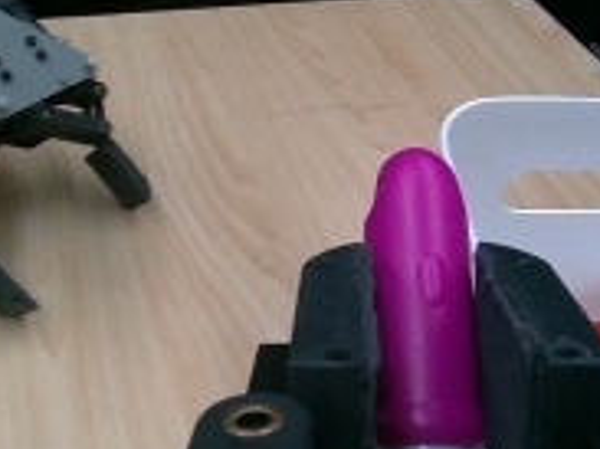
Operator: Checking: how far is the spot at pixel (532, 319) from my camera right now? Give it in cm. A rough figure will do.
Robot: 8 cm.
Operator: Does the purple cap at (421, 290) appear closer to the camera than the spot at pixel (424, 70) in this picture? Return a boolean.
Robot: True
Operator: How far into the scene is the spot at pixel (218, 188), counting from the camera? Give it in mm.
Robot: 448 mm.
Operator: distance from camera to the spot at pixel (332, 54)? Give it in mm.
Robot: 570 mm.
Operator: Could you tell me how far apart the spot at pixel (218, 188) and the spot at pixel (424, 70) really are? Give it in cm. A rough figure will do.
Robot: 22 cm.
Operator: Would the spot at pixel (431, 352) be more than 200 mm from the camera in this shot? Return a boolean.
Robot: False
